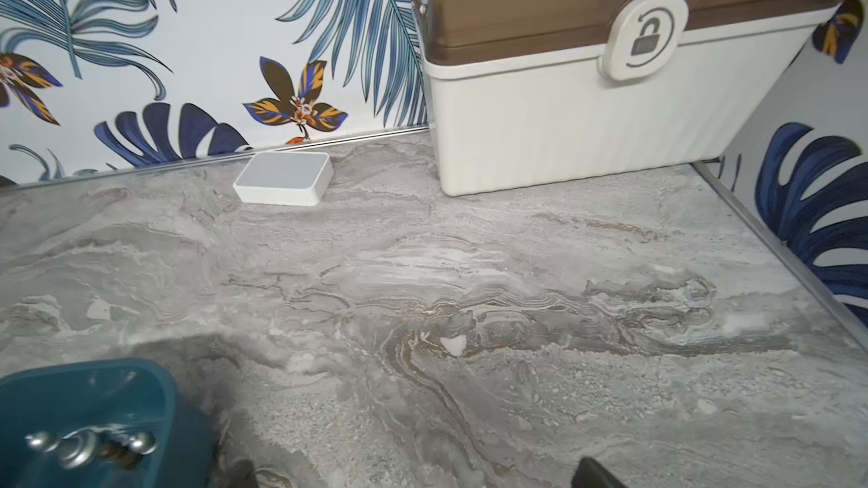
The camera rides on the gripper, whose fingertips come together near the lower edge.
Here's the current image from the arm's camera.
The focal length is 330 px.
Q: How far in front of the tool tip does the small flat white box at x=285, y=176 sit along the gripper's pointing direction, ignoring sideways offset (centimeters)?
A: 35.3 cm
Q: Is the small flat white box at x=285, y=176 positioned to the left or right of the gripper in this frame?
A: Left
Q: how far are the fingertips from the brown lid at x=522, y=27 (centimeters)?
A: 30.0 cm
